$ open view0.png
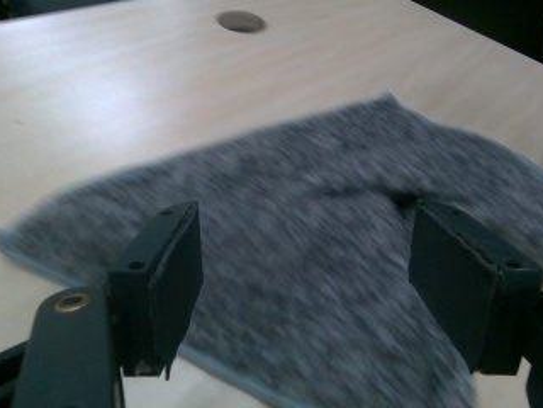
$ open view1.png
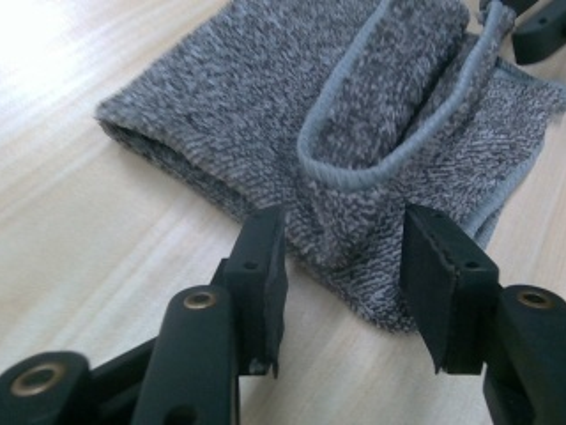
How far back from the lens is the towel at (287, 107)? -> 5.0 inches.
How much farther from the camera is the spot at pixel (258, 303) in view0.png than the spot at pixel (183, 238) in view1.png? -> 1.7 inches.
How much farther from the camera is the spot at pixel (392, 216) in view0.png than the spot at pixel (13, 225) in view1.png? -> 3.7 inches.
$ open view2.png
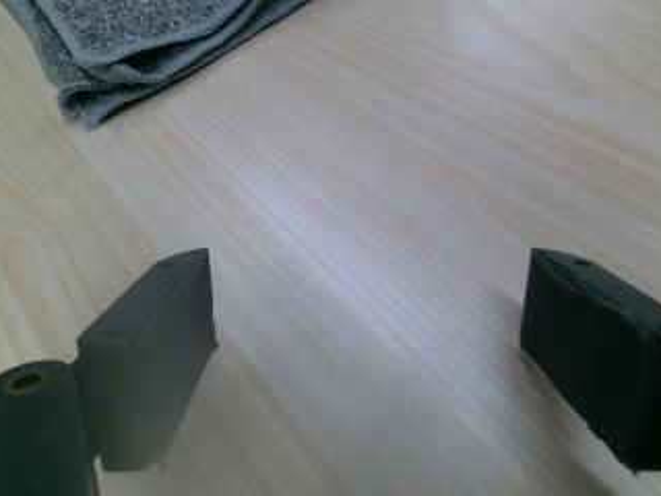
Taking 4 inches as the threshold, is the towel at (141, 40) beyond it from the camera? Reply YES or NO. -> YES.
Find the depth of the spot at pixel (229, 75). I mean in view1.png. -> 5.1 inches.
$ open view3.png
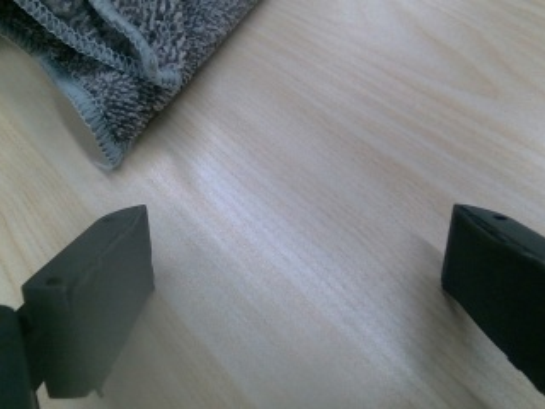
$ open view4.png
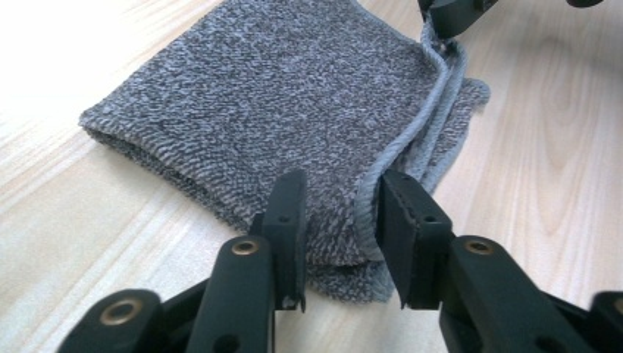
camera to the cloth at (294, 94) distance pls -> 5.3 inches.
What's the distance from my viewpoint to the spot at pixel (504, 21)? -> 9.5 inches.
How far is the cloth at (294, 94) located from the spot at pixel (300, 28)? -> 2.0 inches.
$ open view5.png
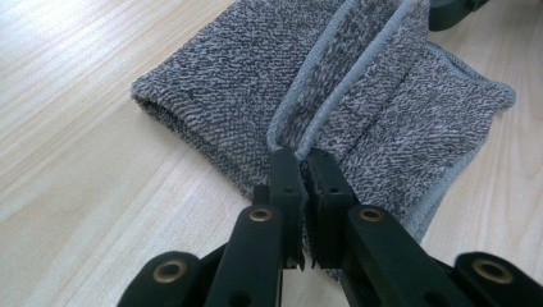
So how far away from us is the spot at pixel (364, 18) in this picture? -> 5.8 inches.
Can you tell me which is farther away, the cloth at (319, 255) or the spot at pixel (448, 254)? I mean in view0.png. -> The cloth at (319, 255).
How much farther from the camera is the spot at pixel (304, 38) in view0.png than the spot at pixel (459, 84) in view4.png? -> 7.3 inches.
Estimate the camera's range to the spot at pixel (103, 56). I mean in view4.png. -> 6.3 inches.
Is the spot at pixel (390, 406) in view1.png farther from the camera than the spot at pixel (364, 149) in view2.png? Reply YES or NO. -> NO.
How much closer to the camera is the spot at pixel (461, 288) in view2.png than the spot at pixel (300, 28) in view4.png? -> 1.9 inches.
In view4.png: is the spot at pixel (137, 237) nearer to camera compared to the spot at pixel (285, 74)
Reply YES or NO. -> YES.
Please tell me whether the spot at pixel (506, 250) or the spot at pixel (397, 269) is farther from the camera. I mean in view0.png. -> The spot at pixel (397, 269).
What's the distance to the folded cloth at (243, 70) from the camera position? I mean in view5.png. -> 4.7 inches.
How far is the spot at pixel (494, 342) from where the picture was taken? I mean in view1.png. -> 2.6 inches.
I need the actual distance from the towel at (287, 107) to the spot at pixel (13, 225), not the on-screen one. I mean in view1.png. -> 3.8 inches.
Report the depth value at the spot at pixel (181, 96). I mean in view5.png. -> 4.1 inches.
